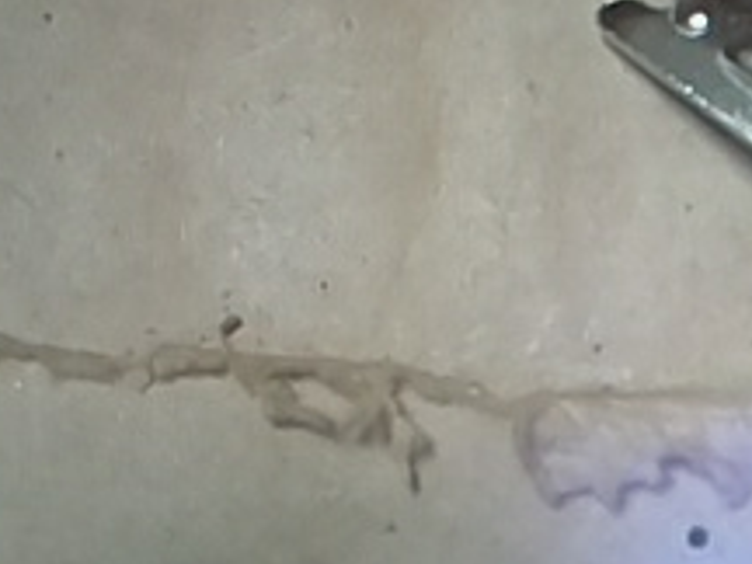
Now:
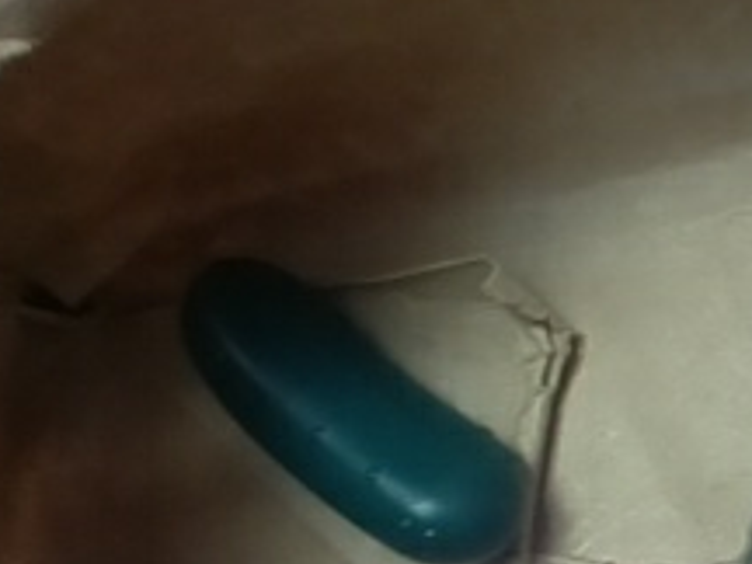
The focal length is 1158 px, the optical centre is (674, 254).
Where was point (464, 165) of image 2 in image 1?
out of view
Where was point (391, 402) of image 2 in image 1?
out of view
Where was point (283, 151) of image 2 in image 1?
out of view
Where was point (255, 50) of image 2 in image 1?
out of view
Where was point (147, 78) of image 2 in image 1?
out of view
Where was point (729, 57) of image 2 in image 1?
out of view
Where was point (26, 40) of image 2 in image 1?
out of view
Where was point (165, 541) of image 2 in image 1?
out of view
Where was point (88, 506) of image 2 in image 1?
out of view
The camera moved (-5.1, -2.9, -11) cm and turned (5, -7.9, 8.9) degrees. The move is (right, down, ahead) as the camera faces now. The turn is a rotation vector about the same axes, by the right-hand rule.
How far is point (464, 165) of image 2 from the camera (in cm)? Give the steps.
In image 1: out of view, so can't triangulate
Depth: about 21.5 cm
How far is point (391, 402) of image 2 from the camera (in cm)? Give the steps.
In image 1: out of view, so can't triangulate
Depth: about 18.9 cm
